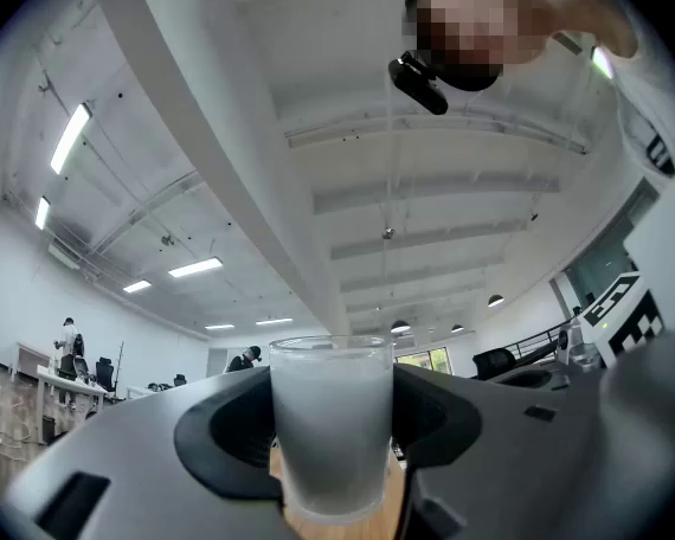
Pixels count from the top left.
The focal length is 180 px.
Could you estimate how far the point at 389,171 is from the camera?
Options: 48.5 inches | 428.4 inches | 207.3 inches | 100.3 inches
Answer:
100.3 inches
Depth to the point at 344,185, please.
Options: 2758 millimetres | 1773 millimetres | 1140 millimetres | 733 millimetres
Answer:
2758 millimetres
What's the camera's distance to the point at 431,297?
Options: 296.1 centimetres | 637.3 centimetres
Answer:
637.3 centimetres
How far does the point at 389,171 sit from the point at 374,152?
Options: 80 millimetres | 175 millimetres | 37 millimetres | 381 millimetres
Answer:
381 millimetres
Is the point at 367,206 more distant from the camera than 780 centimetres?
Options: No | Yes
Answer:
No
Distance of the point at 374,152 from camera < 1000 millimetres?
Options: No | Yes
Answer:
No
